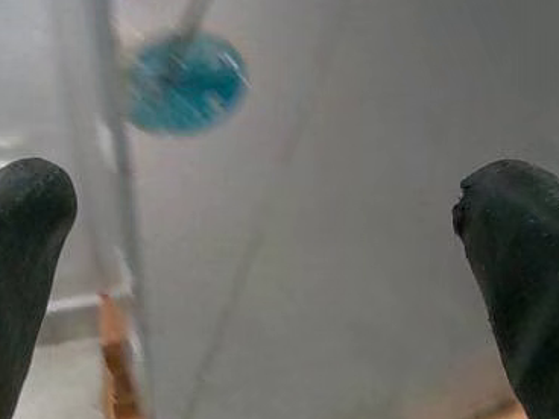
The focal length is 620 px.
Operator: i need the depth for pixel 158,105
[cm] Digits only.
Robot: 38
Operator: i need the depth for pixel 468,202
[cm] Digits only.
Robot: 10
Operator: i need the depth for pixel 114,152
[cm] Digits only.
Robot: 42
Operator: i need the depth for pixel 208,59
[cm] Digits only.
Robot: 38
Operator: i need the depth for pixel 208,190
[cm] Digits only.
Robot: 44
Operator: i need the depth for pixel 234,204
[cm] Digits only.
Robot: 45
